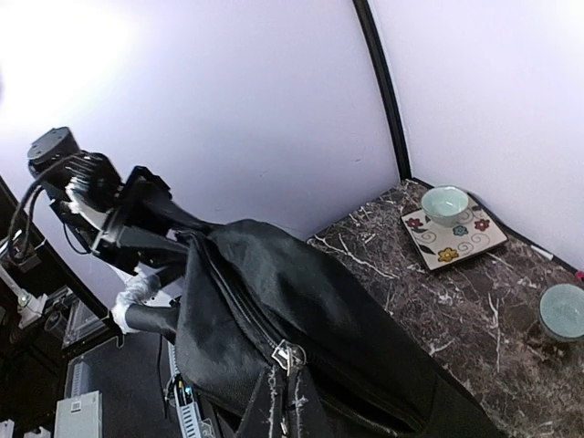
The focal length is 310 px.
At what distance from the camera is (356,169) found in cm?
89.7

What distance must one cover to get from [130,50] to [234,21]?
0.807 ft

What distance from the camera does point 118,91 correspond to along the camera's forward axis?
587mm

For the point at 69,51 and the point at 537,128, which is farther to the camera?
the point at 69,51

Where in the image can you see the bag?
[301, 301]

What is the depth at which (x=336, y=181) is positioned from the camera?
886mm

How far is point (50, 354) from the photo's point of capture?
1323 millimetres

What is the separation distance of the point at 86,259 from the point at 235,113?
1.774 ft

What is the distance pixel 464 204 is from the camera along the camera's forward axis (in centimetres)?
64.4

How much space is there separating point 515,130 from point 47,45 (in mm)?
1005

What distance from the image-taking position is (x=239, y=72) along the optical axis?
671mm

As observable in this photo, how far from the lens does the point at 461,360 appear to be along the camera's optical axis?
441mm

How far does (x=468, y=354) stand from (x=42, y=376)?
2888 millimetres

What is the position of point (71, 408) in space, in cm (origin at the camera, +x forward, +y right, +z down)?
(57.4, -54.6, 48.5)

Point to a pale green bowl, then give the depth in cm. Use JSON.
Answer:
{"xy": [444, 204], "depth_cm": 69.5}

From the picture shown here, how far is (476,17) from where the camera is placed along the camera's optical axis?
0.429 metres

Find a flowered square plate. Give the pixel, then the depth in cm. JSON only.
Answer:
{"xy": [453, 235], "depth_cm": 65.5}

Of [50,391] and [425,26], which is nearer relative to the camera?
[425,26]

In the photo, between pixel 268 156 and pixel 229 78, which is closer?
pixel 229 78

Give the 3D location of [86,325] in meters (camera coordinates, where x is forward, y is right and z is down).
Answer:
(0.894, -0.684, 0.365)
